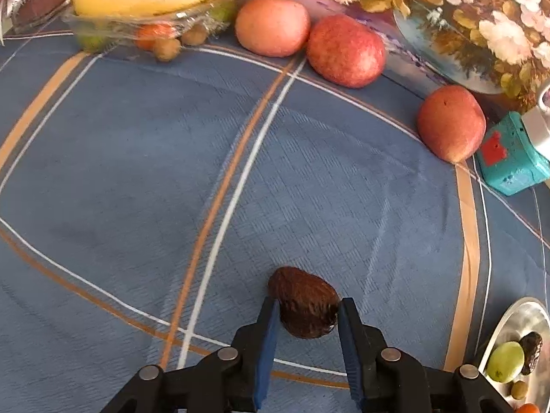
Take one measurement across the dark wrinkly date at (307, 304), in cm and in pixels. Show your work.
Actual size ≈ 3.8 cm
Endpoints: (290, 266), (322, 336)
Size in the image = √((322 − 290)² + (336 − 266)²) = 77 px
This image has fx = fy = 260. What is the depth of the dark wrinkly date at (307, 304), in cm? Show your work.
Depth = focal length × actual size / size in the image = 260 × 3.8 / 77 = 12.8 cm
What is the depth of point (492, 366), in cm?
17.2
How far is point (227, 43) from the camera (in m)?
0.197
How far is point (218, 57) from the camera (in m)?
0.188
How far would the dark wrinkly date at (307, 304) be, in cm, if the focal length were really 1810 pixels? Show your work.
Depth = focal length × actual size / size in the image = 1810 × 3.8 / 77 = 89.3 cm
